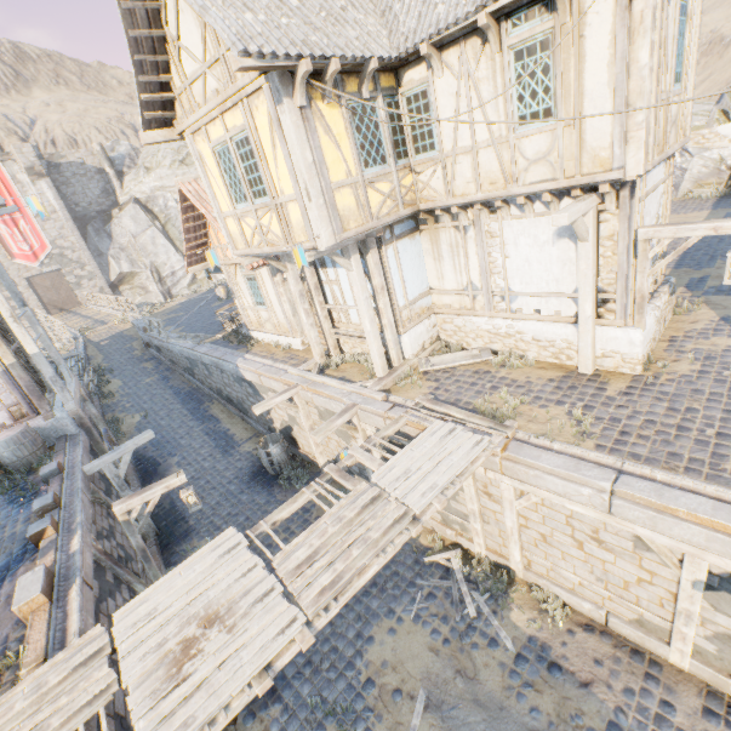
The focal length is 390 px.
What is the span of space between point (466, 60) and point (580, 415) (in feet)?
23.0

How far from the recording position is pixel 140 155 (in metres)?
44.7

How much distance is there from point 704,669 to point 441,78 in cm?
1127

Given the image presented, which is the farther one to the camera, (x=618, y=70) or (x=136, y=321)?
(x=136, y=321)

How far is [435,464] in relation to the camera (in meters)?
6.97

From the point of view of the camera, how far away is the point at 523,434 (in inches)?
289

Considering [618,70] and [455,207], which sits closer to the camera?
[618,70]

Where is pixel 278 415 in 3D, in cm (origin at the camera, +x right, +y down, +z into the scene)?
(-309, 176, 1387)

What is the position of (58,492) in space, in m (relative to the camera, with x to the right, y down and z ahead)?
(-7.36, 3.05, 9.44)

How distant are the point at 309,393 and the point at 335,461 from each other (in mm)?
2669

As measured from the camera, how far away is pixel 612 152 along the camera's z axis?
6.31 metres

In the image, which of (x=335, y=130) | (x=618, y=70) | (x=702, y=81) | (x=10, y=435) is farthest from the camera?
(x=702, y=81)

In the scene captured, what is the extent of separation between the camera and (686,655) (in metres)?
6.23

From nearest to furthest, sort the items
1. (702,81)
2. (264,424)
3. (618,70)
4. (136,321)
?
(618,70) → (264,424) → (136,321) → (702,81)

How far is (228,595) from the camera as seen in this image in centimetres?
563

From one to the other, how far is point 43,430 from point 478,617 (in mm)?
13256

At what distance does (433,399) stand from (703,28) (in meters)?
95.7

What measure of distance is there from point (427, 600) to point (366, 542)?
3.77 meters

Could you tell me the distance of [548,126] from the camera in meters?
6.76

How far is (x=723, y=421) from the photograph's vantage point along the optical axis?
21.4ft

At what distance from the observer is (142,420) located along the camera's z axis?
17574mm

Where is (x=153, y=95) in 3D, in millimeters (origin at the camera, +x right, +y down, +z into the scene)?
(-4622, -5906, 8407)
